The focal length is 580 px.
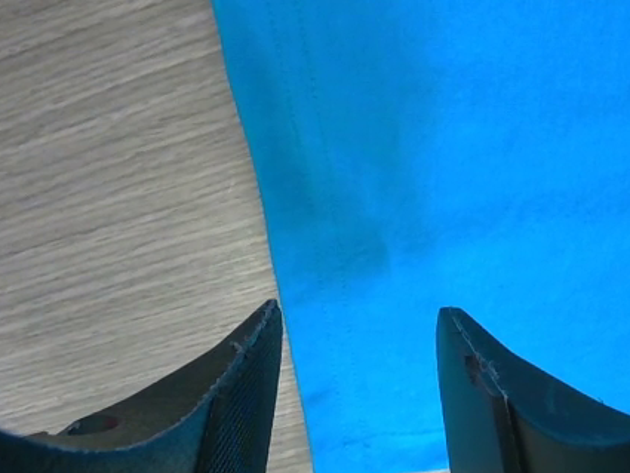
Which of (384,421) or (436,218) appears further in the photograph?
(384,421)

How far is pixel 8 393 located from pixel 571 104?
0.20m

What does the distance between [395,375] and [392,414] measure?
17mm

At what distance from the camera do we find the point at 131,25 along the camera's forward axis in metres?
0.15

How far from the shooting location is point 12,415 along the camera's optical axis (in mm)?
213

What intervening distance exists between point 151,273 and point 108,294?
0.053ft

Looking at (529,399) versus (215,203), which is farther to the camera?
(215,203)

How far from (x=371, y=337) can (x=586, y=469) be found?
0.14 m

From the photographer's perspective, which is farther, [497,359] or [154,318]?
[154,318]

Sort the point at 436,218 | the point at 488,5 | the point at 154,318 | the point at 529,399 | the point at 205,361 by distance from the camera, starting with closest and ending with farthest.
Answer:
the point at 529,399
the point at 205,361
the point at 488,5
the point at 436,218
the point at 154,318

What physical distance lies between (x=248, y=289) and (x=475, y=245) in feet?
0.23

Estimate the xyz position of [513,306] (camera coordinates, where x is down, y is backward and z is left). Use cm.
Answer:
(2.2, -18.1, -6.4)

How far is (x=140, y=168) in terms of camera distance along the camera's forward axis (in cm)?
17.0

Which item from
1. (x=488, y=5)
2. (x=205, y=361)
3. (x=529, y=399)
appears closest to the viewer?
(x=529, y=399)

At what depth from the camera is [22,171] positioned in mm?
173

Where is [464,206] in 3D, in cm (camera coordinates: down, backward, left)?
(-0.9, -16.8, -4.4)

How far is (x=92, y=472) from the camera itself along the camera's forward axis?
0.05 meters

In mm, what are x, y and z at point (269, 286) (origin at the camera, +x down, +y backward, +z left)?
(16, -185, 14)

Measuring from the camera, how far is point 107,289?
0.19 metres

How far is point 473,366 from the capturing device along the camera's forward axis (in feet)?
0.32

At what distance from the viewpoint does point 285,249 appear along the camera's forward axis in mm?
178

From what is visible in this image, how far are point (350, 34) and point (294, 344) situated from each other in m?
0.10

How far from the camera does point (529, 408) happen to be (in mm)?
78
